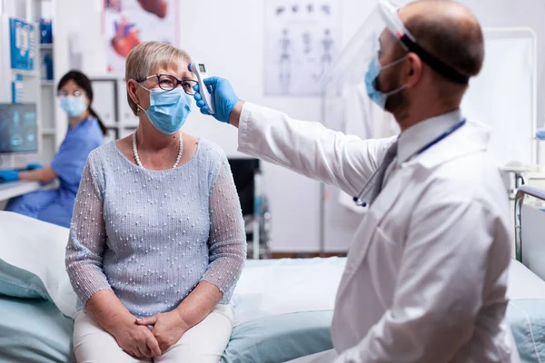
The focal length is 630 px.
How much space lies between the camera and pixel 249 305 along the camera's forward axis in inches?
72.8

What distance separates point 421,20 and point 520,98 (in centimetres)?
307

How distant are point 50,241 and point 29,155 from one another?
9.10 feet

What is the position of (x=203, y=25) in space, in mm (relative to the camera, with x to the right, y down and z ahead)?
(-529, -1185, 4766)

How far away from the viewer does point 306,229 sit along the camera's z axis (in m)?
4.89

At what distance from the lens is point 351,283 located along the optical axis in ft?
3.80

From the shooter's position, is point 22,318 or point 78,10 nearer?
point 22,318

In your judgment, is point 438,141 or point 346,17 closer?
point 438,141

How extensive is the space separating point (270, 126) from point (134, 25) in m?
3.54

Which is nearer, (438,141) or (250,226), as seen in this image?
(438,141)

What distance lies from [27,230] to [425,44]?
1332 millimetres

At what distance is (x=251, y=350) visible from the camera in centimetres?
158

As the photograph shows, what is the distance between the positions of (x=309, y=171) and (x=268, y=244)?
8.87 feet

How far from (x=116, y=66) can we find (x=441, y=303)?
4.26 metres

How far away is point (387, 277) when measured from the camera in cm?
112

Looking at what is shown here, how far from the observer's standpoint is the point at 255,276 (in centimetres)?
211

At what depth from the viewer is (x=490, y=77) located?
3844 mm

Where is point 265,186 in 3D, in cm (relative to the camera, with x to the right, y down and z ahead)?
(-5, 4, 463)

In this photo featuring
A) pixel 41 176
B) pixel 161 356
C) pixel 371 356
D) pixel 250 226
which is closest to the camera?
pixel 371 356

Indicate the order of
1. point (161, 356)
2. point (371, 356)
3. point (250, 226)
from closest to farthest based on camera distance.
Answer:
point (371, 356), point (161, 356), point (250, 226)

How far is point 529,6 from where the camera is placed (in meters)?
4.61

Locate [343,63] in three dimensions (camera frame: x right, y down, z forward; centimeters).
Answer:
(19, -32, 170)

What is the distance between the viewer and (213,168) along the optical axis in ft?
5.60
